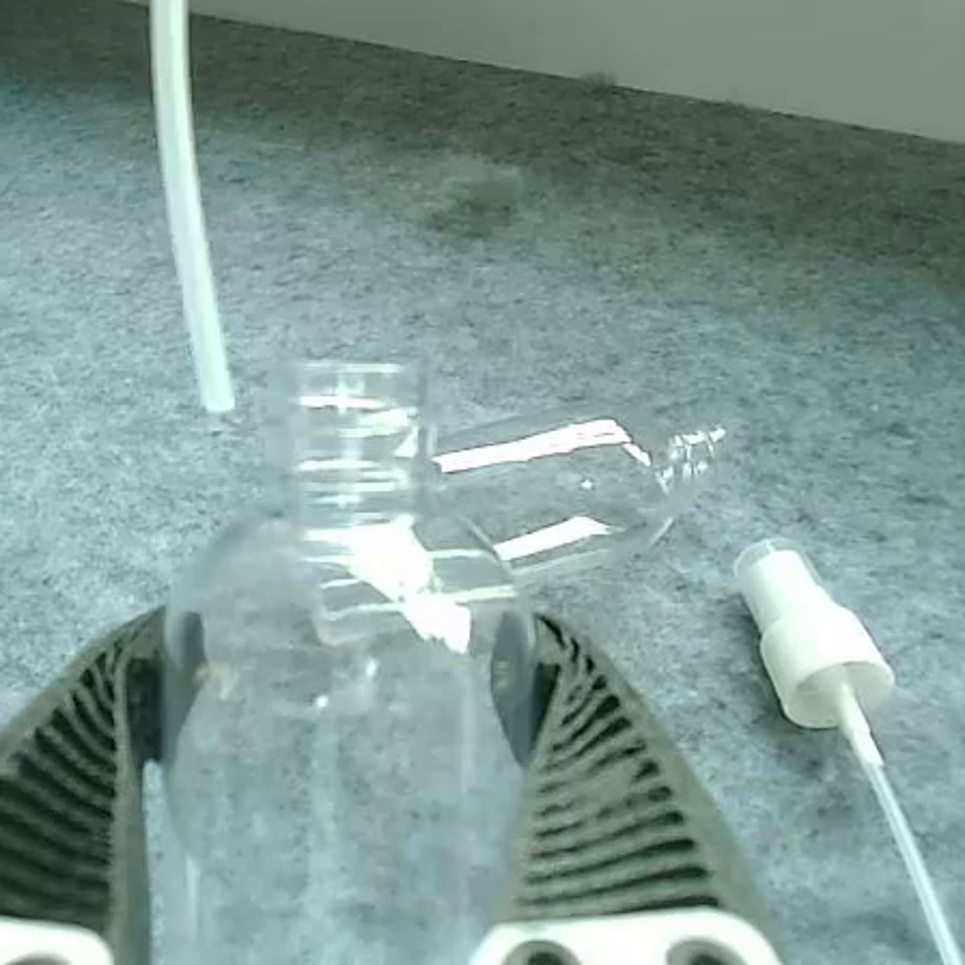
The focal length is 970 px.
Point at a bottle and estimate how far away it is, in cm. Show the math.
Pixel: (350, 636)
Endpoints: (166, 663), (533, 663)
Size in pixels = 533 - 166 = 367 px
Real size: about 4.1 cm
Distance from the camera = focal length * real size / size in pixels = 970 * 4.1 / 367 = 10.8 cm
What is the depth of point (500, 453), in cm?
28.5
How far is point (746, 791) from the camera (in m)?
0.21
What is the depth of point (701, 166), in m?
0.40
